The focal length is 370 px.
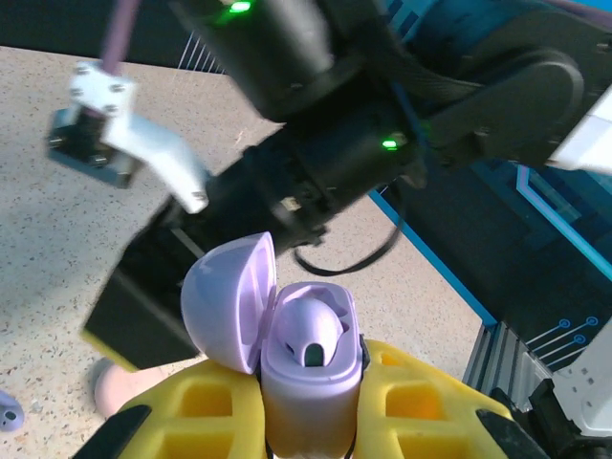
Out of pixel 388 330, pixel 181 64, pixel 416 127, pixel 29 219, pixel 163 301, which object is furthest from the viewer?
pixel 181 64

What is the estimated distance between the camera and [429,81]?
0.139 meters

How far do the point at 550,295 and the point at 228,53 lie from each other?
0.773 meters

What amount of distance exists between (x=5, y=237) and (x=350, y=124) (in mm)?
315

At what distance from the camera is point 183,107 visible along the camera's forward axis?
59.7 centimetres

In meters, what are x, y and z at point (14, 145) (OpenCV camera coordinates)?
(-0.296, -0.085, 0.375)

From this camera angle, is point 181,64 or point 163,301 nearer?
point 163,301

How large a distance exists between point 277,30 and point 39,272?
0.296m

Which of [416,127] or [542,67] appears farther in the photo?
[416,127]

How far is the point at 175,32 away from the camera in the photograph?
615mm

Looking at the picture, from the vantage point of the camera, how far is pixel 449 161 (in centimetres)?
15.9

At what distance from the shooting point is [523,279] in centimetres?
72.3

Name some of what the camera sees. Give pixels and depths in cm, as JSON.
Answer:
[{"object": "open lilac case", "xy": [311, 387], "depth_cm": 6.5}, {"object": "lilac earbud", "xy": [311, 335], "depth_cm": 6.9}]

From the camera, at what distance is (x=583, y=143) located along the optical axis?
0.164m

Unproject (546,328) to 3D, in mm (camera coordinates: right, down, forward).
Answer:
(470, 194, 719)

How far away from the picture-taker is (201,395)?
2.75 inches

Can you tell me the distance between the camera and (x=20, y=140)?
383 millimetres

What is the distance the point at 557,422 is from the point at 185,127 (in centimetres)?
61.6
